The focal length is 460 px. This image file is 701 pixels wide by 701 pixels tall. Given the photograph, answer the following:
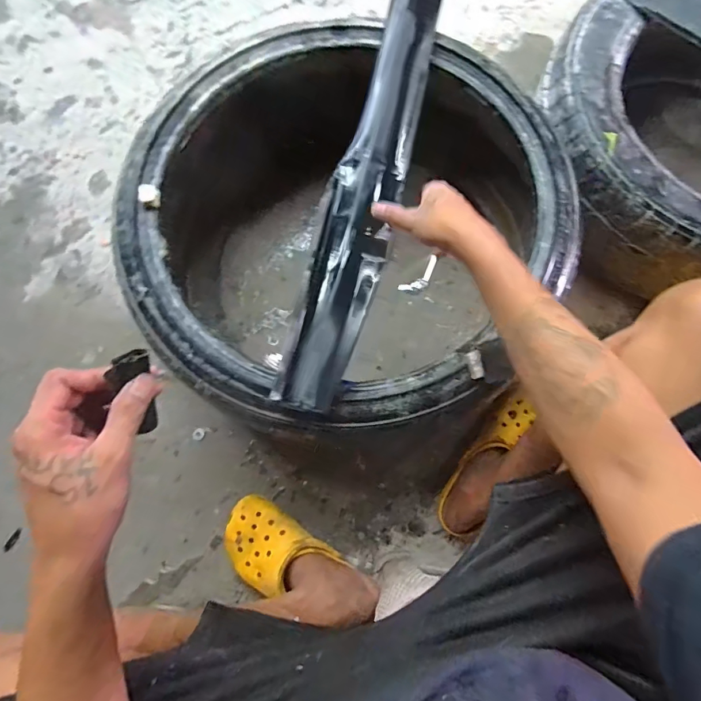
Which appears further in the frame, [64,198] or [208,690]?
[64,198]

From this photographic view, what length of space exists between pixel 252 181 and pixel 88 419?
0.621 meters

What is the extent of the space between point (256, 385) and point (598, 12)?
787mm

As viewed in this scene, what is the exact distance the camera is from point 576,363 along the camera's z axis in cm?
31.5

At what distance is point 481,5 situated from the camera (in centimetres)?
99.0

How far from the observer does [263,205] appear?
2.921 ft

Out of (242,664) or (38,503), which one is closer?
(38,503)

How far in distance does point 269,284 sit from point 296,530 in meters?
0.435

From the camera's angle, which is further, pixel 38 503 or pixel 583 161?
pixel 583 161

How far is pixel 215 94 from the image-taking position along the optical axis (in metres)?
0.683

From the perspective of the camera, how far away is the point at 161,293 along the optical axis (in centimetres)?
60.2

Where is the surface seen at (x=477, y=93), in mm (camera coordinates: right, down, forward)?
(193, -380, 649)

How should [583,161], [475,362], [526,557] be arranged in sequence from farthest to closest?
[583,161] > [475,362] > [526,557]

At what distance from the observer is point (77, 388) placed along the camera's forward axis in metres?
0.360

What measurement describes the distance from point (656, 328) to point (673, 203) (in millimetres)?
341

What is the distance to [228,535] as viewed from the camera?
0.729 meters

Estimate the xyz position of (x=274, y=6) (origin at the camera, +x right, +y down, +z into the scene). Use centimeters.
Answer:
(-15.7, -76.2, 102.1)

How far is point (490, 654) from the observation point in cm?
34.9

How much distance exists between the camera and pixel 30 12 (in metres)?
1.082

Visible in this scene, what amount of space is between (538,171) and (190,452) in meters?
0.697

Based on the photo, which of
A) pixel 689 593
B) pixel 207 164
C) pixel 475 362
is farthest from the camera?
pixel 207 164

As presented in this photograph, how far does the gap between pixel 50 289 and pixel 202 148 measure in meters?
0.372

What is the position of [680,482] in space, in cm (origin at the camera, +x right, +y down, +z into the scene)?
(19.4, 7.7, 25.0)
